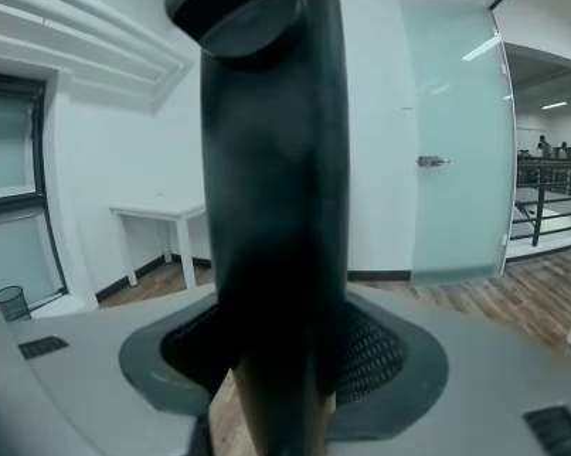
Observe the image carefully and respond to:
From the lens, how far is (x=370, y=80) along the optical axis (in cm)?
128.5

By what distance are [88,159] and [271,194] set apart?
1.958 meters

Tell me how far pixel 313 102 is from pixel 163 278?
2.290 m

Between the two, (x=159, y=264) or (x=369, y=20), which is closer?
(x=369, y=20)

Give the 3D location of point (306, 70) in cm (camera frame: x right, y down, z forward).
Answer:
(0.6, -4.4, 5.0)

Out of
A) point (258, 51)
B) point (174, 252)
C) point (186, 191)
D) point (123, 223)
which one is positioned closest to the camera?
point (258, 51)

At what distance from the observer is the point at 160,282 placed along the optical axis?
6.123 ft

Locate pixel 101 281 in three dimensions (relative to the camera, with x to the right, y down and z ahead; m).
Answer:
(-1.512, 0.523, 1.490)

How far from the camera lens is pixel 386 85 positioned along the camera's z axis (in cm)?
127.2

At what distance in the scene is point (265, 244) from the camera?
0.241ft

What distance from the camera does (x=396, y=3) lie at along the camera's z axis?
999 mm

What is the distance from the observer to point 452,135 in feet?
4.143

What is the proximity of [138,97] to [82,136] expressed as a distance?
2.323 feet

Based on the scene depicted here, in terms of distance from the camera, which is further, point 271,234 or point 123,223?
point 123,223

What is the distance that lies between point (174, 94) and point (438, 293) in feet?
9.641

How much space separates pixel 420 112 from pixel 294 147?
1.764 metres

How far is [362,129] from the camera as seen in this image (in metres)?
1.427

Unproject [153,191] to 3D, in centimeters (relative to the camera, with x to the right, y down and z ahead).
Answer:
(-134.8, -31.9, 195.9)

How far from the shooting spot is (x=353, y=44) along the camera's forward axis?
121.4 centimetres

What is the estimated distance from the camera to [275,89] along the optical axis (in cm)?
5.2

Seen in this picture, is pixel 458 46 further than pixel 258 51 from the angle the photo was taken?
Yes

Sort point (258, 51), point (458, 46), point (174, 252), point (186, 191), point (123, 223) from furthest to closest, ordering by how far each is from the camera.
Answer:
point (174, 252)
point (186, 191)
point (123, 223)
point (458, 46)
point (258, 51)

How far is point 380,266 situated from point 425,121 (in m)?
1.213
